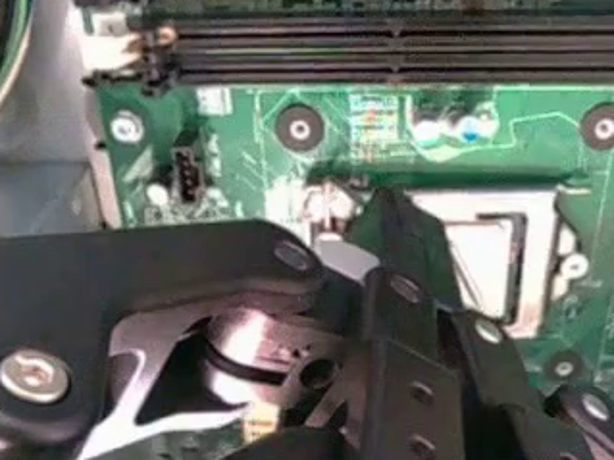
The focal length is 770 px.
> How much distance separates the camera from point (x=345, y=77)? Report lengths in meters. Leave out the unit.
0.180
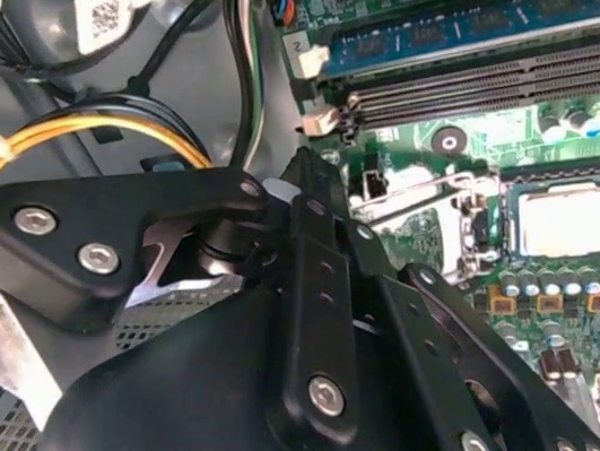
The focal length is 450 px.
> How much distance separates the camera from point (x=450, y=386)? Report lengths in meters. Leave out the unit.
0.081
